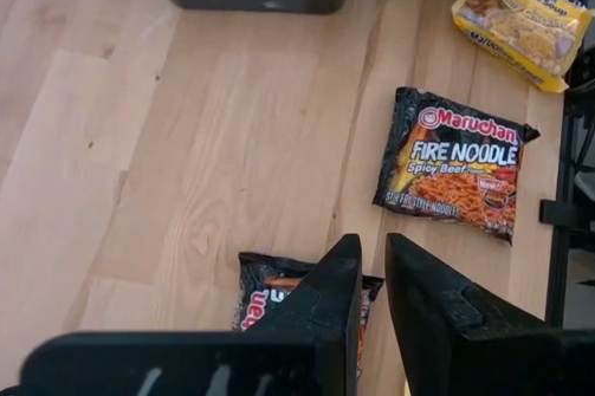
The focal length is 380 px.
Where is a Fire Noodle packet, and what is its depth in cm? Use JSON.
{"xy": [452, 154], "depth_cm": 36.3}
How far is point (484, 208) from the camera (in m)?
0.359
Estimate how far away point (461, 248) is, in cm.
37.8
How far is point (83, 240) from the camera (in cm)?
32.3
